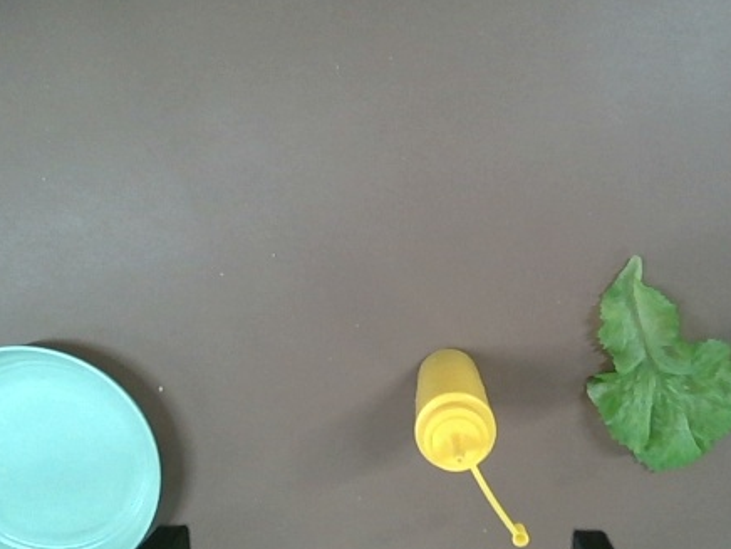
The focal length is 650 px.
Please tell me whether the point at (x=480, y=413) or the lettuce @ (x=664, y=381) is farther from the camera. The lettuce @ (x=664, y=381).
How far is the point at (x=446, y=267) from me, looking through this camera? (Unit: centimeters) About 50.1 centimeters.
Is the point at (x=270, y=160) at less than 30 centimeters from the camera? No.
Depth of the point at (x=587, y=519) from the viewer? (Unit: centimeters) About 51.2 centimeters.
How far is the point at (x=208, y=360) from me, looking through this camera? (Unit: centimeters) About 52.5 centimeters.
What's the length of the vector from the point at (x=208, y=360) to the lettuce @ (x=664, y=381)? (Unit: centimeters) About 36.1 centimeters.
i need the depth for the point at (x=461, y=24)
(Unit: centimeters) About 48.0 centimeters.
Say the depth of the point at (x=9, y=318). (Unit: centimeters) About 53.6 centimeters.
